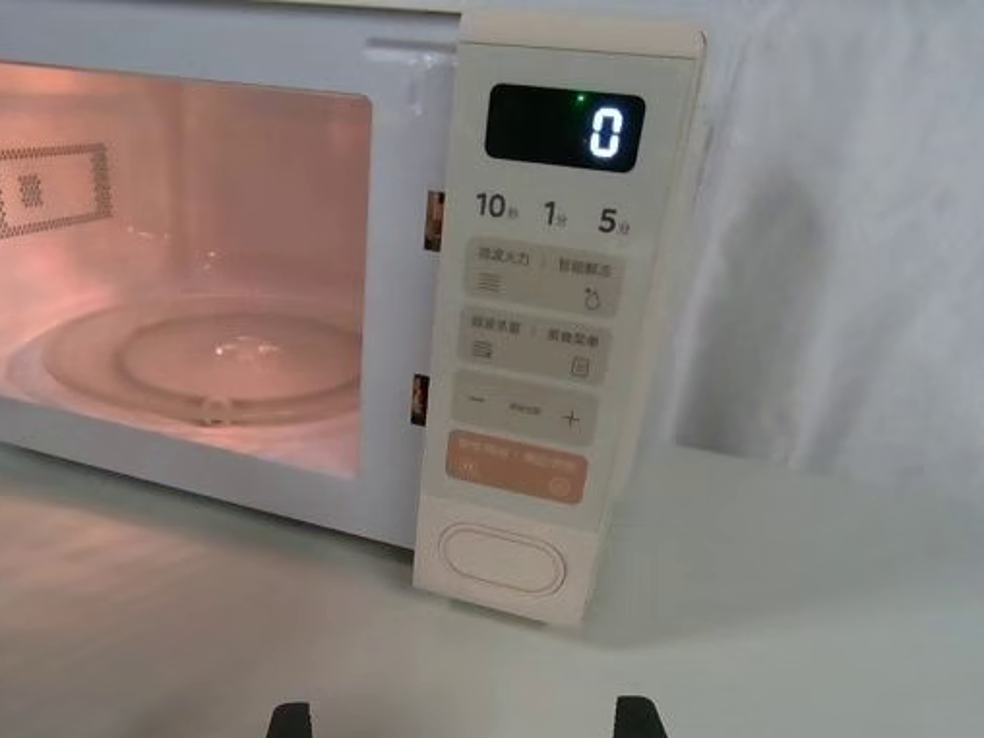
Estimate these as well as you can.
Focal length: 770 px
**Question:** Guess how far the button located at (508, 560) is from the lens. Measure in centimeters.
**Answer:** I'd say 33.9 cm.

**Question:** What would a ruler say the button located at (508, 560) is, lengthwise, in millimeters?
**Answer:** It's 57 mm long.

